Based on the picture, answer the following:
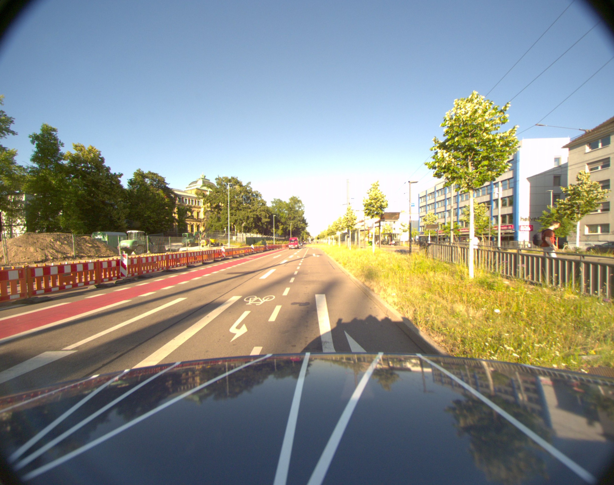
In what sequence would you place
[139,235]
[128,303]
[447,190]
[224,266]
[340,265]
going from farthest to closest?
[139,235] > [224,266] > [340,265] > [128,303] > [447,190]

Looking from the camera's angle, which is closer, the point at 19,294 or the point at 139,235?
the point at 19,294

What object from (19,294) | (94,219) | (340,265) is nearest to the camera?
(19,294)

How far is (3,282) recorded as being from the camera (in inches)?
238

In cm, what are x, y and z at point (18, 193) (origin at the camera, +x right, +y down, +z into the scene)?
(-6262, -1106, 4664)

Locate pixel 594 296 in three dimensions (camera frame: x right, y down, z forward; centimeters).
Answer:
(584, 104, 439)

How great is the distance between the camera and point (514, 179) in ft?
128

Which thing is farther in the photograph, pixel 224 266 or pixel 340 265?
pixel 224 266

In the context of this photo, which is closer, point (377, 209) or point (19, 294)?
point (19, 294)

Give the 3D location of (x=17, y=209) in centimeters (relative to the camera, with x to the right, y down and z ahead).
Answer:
(-5137, -615, 3810)

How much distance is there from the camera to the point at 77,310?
598 centimetres

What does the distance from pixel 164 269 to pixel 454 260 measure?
49.3 ft

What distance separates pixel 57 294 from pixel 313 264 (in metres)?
11.5

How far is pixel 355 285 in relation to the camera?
23.8 ft

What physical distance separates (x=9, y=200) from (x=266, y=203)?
51.6m

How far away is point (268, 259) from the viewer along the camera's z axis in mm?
20382

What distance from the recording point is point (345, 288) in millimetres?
7335

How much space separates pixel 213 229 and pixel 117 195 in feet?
123

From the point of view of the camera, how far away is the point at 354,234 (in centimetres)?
3047

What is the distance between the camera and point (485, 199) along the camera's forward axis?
4621 cm

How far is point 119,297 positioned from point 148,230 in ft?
148

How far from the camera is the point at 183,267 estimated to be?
14.9m

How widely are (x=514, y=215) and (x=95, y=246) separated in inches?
2366
